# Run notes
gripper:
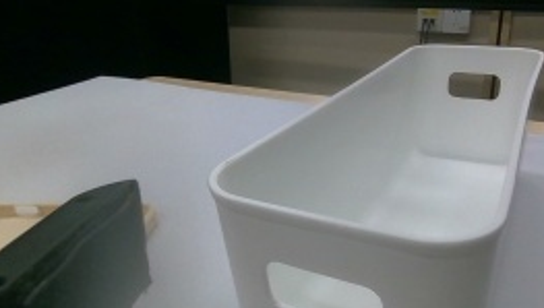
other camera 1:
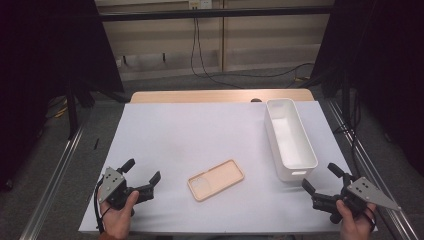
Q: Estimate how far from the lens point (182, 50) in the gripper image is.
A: 1.64 meters
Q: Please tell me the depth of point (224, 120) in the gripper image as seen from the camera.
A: 0.51 meters
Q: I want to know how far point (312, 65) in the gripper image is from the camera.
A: 1.75 meters
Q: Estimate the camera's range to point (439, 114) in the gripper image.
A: 0.36 meters
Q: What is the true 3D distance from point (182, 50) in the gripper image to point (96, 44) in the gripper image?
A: 0.32 meters
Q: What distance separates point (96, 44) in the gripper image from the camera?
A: 1.68 meters
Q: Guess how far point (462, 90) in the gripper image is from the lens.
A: 1.47 meters
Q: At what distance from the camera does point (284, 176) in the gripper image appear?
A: 0.20 meters
